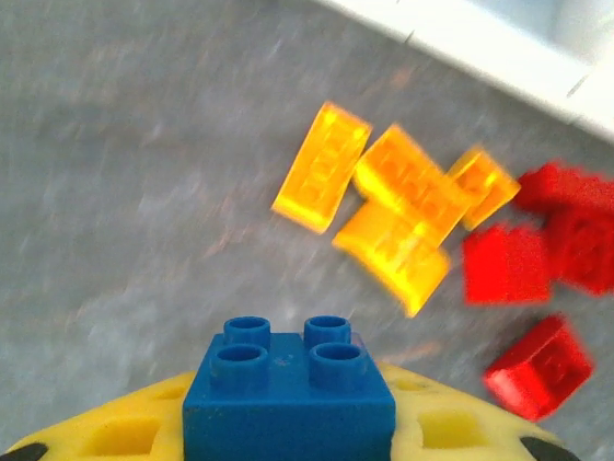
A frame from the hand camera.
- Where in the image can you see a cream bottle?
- There isn't a cream bottle in this view.
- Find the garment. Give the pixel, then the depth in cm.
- I'd need a view that shows the garment, and this one doesn't.
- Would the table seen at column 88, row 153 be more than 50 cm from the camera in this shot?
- No.
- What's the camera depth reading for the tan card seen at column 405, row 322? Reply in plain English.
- I don't see a tan card.
